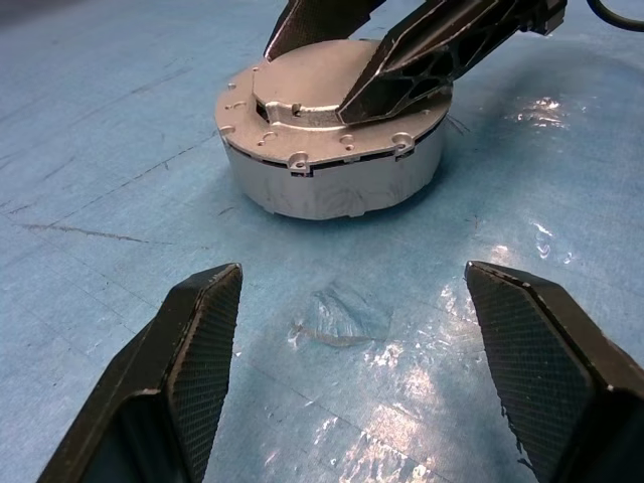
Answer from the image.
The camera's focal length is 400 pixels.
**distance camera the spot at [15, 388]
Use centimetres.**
Roughly 12.8 centimetres from the viewpoint.

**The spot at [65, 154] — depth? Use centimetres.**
Around 21.8 centimetres.

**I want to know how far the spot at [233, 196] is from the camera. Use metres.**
Maybe 0.179 metres.

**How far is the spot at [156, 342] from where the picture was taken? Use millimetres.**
68 millimetres or so.

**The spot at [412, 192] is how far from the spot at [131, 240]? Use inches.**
4.7 inches

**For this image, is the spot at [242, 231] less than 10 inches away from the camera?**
yes

